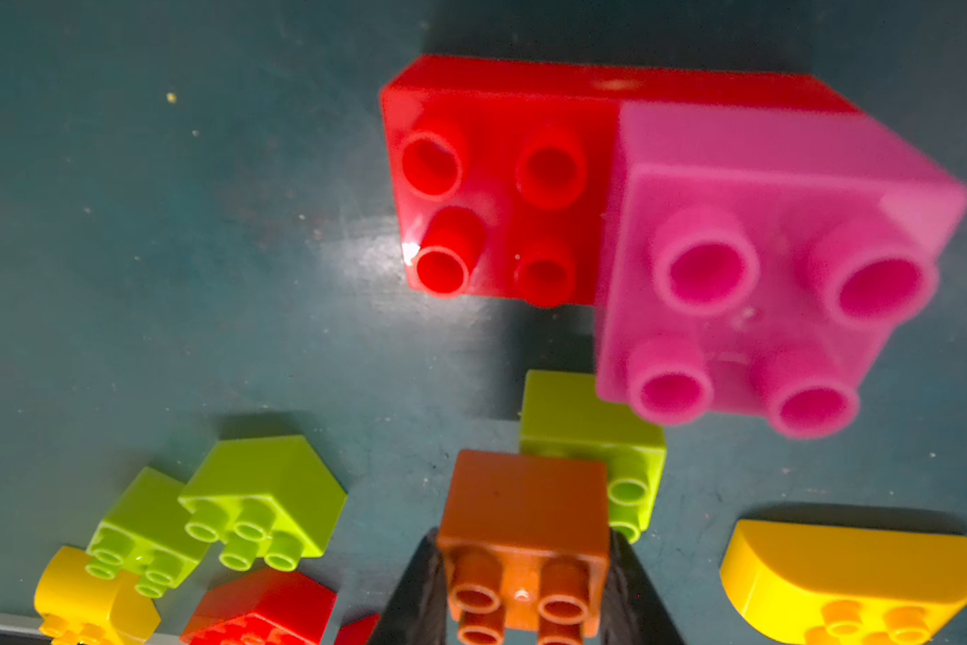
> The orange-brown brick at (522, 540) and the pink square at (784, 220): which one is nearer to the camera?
The pink square sits closer.
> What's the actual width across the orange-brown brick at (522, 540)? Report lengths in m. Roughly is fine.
My estimate is 0.03 meters.
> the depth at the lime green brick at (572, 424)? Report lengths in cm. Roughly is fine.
The depth is 10 centimeters.
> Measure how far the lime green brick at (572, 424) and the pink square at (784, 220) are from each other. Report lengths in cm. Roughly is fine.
6 centimeters
